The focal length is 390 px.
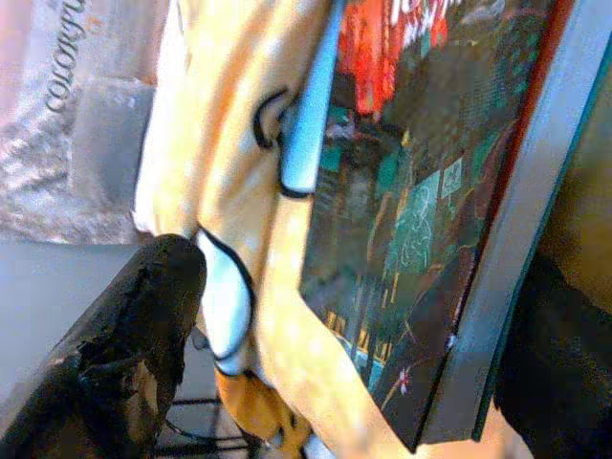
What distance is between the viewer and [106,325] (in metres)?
0.06

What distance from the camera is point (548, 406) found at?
68 millimetres

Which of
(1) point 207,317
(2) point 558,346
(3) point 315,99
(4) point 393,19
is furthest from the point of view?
(1) point 207,317

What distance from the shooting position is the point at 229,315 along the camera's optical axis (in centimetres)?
26.9

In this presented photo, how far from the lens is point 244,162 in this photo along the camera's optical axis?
0.23m

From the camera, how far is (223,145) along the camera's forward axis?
0.754ft

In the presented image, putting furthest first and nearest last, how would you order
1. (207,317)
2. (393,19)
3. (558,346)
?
(207,317), (393,19), (558,346)

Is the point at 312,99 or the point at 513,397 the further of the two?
the point at 312,99

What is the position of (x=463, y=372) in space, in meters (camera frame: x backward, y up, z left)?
(-0.075, -0.028, -0.031)

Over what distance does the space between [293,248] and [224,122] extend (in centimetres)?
8.6

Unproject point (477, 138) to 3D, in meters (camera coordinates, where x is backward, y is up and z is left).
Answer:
(-0.078, 0.018, -0.035)

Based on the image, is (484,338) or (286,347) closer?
(484,338)

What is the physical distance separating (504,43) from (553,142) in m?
0.03

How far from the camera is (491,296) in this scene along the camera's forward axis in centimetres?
7.1

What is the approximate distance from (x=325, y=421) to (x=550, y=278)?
0.498ft

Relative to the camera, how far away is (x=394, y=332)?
105mm

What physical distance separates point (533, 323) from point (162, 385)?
0.226 feet

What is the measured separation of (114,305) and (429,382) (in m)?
0.06

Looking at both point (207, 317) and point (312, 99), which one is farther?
point (207, 317)

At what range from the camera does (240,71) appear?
8.49 inches

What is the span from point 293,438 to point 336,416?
0.17 meters

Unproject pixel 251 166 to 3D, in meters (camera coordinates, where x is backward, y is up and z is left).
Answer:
(-0.230, 0.037, 0.032)

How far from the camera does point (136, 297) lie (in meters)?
0.07
